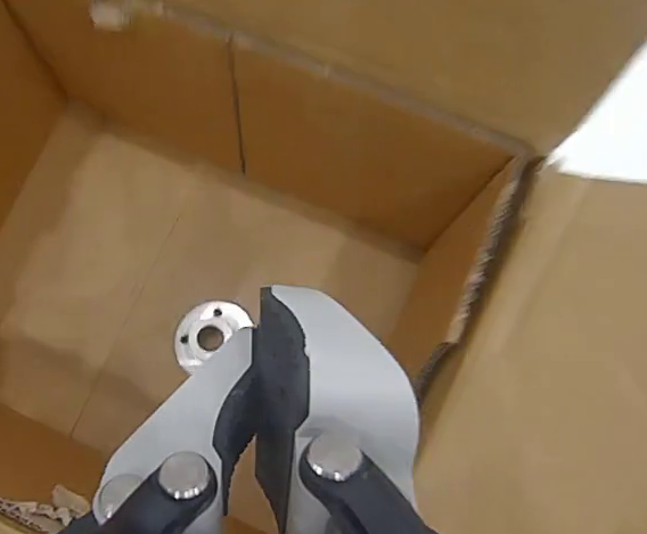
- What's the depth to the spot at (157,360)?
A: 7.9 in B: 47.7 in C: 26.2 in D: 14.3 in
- D
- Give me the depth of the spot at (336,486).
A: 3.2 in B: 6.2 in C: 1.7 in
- A
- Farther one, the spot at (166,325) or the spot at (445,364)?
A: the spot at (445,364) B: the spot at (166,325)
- B
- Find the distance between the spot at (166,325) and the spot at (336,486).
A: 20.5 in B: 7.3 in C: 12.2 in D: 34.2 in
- C
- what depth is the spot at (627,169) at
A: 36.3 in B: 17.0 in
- B
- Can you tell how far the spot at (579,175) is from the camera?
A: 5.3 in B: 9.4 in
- B
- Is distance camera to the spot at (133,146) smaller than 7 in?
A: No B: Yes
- A
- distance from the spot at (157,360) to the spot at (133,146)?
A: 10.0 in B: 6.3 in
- B
